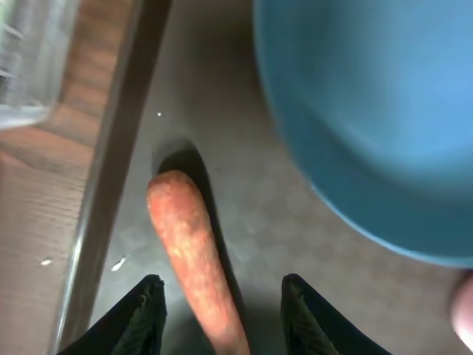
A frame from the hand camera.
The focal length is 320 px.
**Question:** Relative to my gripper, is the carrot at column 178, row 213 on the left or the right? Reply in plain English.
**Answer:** From the hand's current position, the carrot at column 178, row 213 is to the left.

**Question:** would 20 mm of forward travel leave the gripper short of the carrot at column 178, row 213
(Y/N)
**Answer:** Y

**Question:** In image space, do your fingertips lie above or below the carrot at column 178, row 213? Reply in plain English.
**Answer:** The fingertips appear below the carrot at column 178, row 213 in the photo.

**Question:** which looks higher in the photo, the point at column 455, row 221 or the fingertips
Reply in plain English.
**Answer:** The point at column 455, row 221 is higher in the photo.

